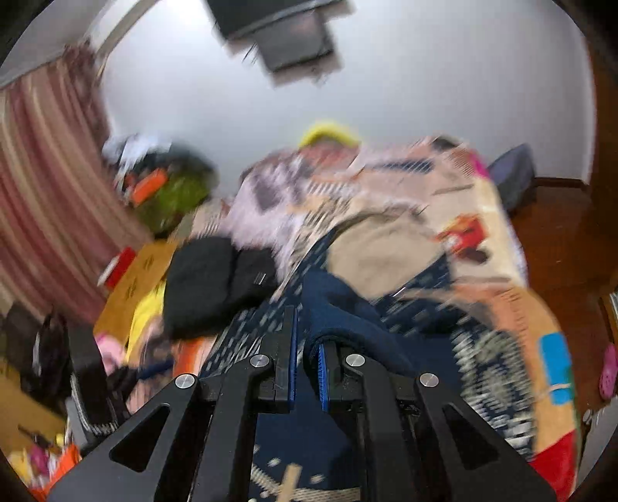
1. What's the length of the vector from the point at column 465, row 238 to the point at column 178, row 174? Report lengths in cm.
Roughly 171.0 cm in a straight line.
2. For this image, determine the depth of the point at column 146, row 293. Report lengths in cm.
It's about 71.6 cm away.
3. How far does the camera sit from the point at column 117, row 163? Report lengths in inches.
About 57.7 in.
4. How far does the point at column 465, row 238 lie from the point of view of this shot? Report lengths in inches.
Estimated at 16.5 in.
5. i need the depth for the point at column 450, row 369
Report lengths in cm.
About 18.0 cm from the camera.
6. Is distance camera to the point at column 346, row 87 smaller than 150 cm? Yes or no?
yes
